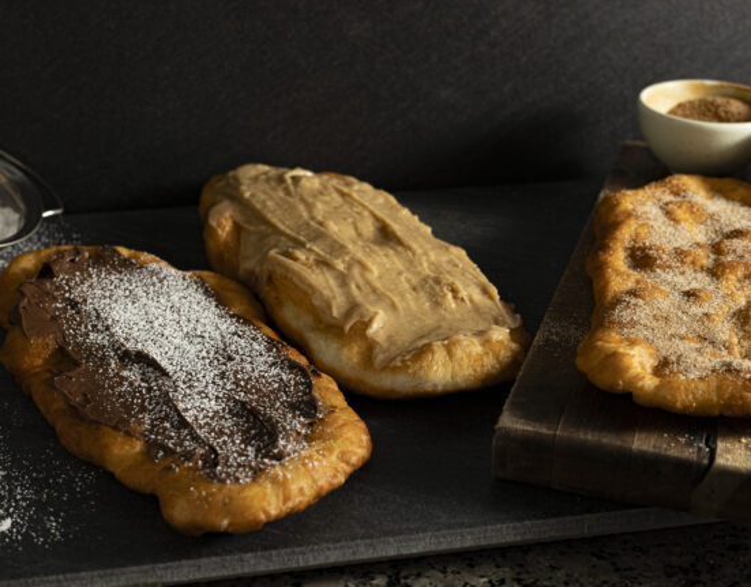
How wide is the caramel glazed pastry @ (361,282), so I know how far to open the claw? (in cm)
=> The real-world width of the caramel glazed pastry @ (361,282) is close to 8.8 cm.
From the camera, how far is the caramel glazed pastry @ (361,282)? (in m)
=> The distance between the lens and the caramel glazed pastry @ (361,282) is 0.724 m.
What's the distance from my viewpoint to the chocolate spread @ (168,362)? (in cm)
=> From the lens, the chocolate spread @ (168,362) is about 67.5 cm away.
